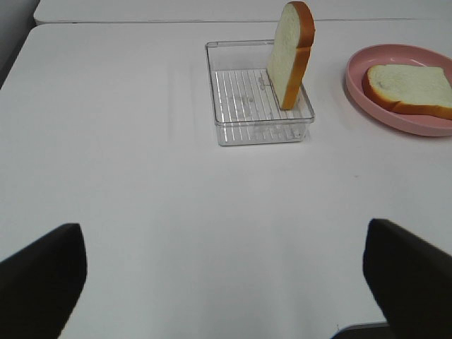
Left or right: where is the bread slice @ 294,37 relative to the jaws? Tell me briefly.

From what I can see, right.

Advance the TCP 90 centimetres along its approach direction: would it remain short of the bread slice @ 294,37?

No.

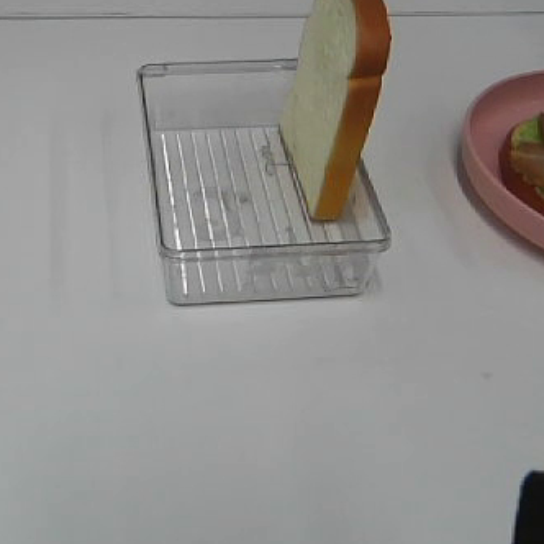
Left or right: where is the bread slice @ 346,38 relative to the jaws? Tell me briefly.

From what I can see, right.

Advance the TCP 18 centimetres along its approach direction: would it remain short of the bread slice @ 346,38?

Yes.

